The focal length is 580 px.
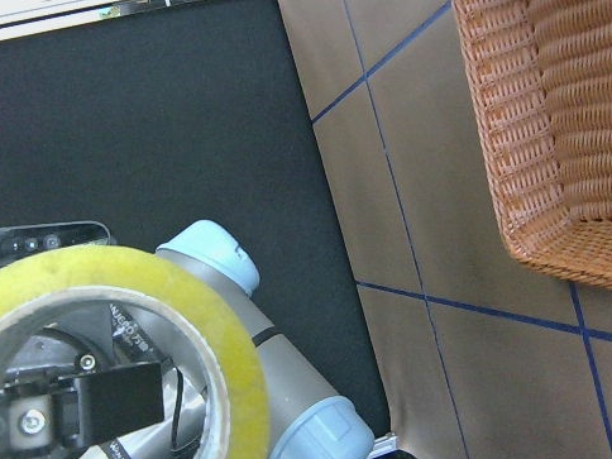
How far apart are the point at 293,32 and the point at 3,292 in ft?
4.08

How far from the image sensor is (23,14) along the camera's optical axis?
1.27m

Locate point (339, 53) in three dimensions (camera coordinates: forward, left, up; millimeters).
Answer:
(1111, -63, 334)

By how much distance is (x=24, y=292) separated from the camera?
20.6 centimetres

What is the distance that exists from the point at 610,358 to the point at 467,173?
0.28 m

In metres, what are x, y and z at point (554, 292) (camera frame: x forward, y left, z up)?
(0.677, -0.280, -0.071)

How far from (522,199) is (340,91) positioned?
625 millimetres

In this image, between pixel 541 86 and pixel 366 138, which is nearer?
pixel 541 86

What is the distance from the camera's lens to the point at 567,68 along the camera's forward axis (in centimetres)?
54.7

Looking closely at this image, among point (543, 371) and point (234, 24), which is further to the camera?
point (234, 24)

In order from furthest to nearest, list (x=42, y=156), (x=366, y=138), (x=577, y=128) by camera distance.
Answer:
(x=42, y=156)
(x=366, y=138)
(x=577, y=128)

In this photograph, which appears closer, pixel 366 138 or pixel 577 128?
pixel 577 128

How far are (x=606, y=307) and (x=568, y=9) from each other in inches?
11.48

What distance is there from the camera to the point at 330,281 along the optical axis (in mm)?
1445

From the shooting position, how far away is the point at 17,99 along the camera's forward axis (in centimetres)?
131.6

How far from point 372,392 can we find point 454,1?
107.5cm

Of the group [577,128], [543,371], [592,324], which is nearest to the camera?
[577,128]

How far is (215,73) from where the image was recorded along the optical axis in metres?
1.39

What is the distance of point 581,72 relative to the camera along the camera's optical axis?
0.53 meters

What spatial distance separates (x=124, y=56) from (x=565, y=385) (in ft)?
3.76

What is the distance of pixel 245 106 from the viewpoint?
140.8cm

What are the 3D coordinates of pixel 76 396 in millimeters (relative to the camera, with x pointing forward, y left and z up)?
(231, 92, -67)

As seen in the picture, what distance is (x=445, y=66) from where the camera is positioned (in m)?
0.76
